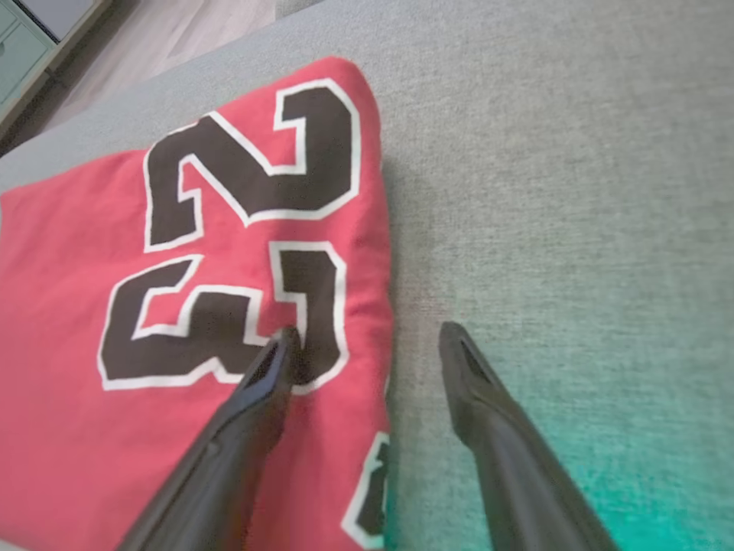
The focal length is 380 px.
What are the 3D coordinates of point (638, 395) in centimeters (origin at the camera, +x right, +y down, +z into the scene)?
(5.9, 2.6, 7.9)

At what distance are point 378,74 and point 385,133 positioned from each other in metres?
0.04

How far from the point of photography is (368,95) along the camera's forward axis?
116mm

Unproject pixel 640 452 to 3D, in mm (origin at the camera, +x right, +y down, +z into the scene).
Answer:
(57, 37, 74)

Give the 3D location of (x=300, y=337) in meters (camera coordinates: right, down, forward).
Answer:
(-0.017, 0.016, 0.098)

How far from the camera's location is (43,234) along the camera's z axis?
14.1 centimetres

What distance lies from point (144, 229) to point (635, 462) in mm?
152

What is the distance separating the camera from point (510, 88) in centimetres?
13.6

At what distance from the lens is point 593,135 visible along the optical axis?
0.372 feet

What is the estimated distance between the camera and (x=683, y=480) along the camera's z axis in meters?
0.07

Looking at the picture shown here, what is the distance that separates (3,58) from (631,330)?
2400 mm

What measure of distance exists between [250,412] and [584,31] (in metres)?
0.17

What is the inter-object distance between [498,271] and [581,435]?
4.5 cm

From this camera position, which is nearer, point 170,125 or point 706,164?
point 706,164

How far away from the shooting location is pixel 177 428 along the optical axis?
89 mm

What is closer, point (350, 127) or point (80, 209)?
point (350, 127)

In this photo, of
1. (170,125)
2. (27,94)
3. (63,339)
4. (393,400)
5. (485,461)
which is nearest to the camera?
(485,461)

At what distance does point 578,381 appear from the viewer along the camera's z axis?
0.08m

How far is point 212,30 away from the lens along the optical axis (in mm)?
1487

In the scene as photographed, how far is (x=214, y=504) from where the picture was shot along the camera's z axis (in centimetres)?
5.8

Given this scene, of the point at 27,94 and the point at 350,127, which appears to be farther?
the point at 27,94

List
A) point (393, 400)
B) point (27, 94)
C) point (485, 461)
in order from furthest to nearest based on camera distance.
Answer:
1. point (27, 94)
2. point (393, 400)
3. point (485, 461)

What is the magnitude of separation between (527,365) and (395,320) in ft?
0.12
